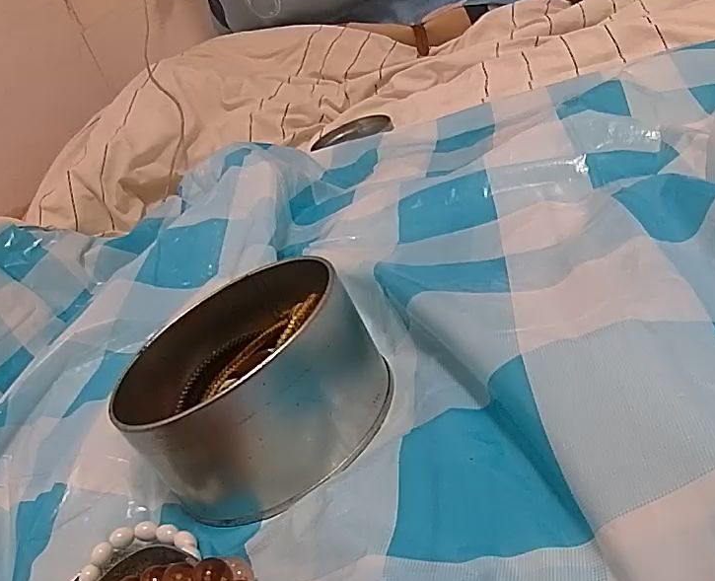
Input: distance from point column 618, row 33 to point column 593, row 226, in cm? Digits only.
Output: 40.7
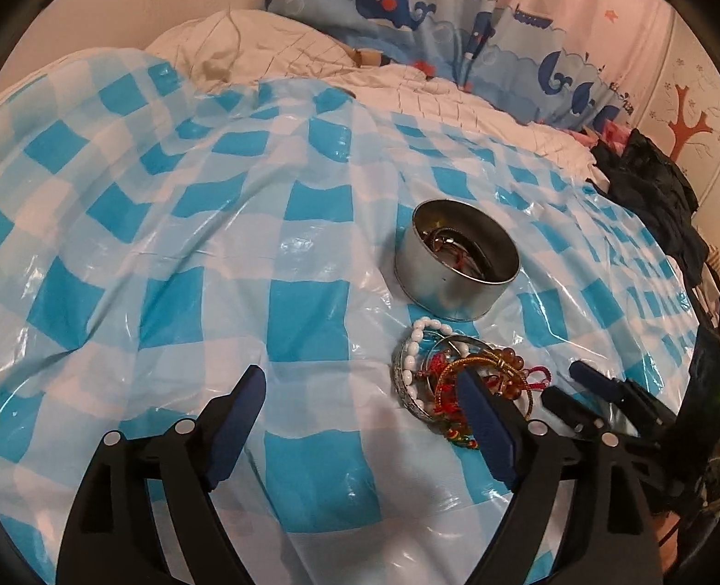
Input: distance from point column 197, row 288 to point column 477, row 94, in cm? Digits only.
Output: 108.2
